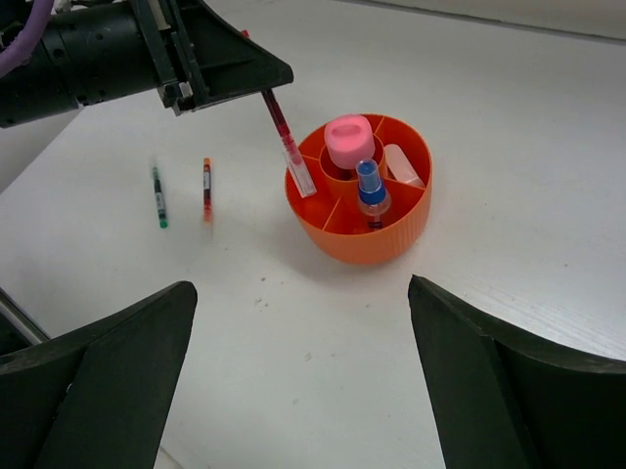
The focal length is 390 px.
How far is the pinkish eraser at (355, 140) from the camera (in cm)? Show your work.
Real size ≈ 4.0 cm
Opposite edges: (328, 148), (373, 135)
Size in the image = √((373 − 328)² + (148 − 135)²) = 47 px
Distance = focal length × real size / size in the image = 390 × 4.0 / 47 = 33.2 cm
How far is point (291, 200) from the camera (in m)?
0.396
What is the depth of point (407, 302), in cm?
40.8
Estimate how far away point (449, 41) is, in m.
0.567
